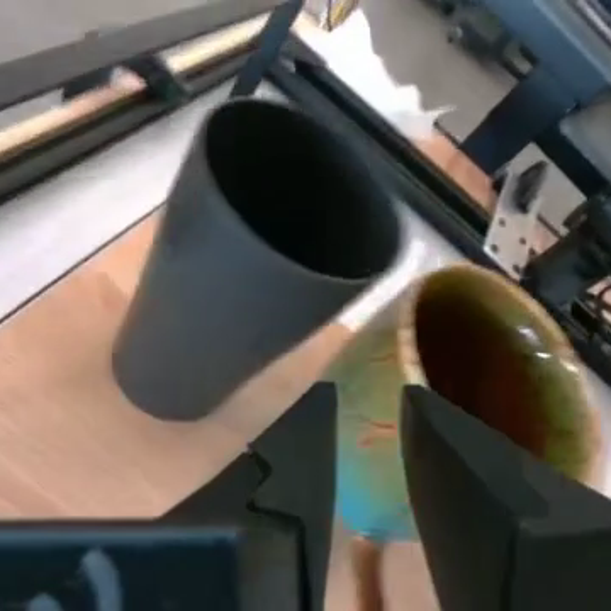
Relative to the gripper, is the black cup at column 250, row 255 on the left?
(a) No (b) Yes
(b)
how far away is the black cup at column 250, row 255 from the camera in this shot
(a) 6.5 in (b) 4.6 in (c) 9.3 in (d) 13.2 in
(a)
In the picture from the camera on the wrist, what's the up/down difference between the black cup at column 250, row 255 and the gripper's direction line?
0.6 in up
